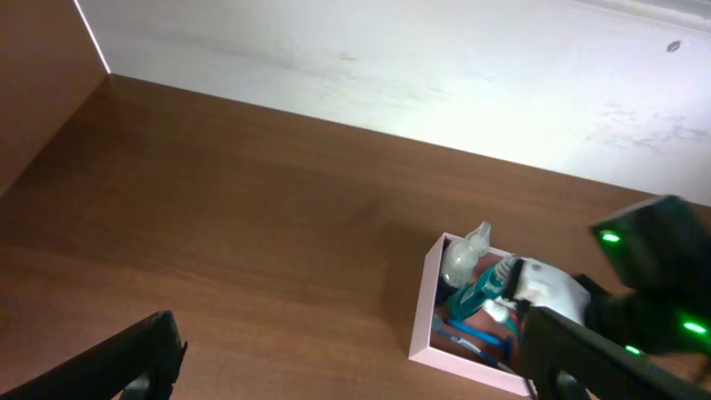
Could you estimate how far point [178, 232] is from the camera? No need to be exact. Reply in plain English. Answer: The depth is 24 in.
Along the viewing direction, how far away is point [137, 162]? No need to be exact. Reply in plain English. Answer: Depth: 27 in.
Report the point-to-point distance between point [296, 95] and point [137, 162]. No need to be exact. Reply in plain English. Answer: 13 in or so.
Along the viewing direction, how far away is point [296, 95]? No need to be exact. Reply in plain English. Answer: About 31 in from the camera.
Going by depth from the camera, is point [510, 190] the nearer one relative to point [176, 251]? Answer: no
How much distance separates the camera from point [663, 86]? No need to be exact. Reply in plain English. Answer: Roughly 25 in from the viewpoint.
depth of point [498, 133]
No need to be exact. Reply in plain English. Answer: It's roughly 31 in from the lens.
